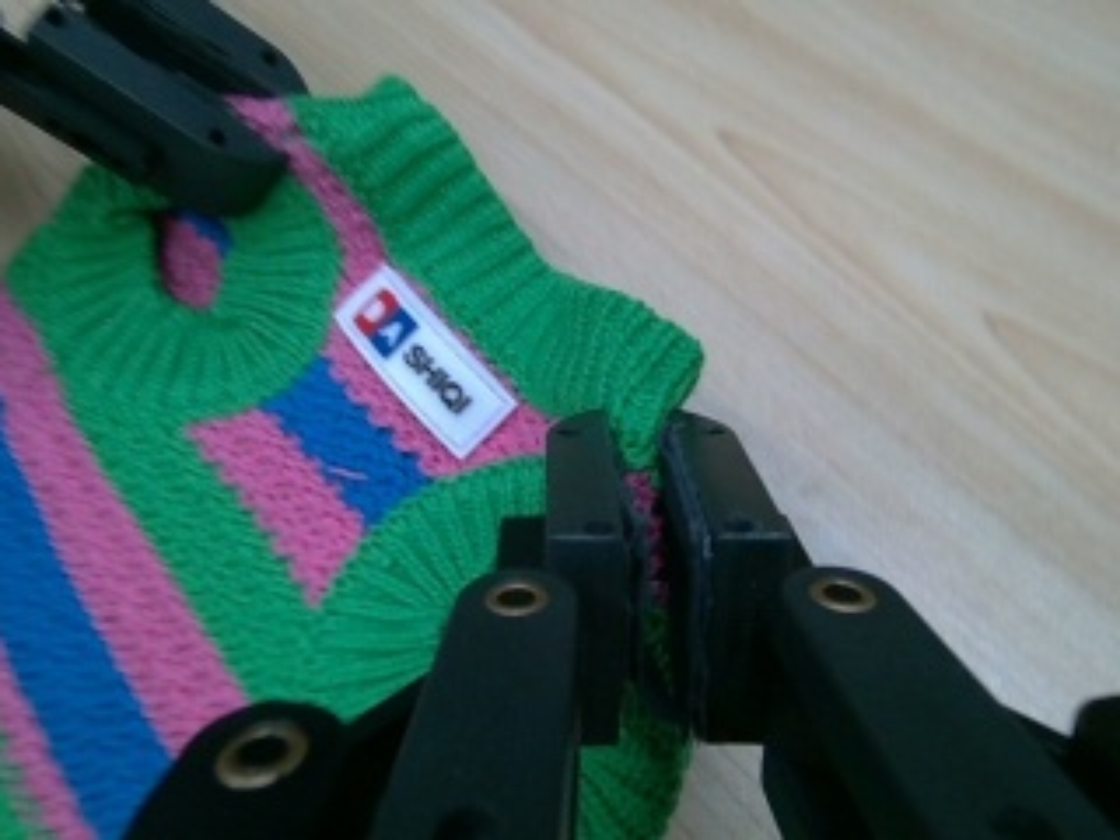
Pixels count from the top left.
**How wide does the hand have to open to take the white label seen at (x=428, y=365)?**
Maybe 1.4 cm.

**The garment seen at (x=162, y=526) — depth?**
Maybe 11.6 cm.

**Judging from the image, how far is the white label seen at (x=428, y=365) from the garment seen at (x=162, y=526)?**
Close to 4.8 cm.

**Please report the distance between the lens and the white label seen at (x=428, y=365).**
Roughly 12.7 cm.

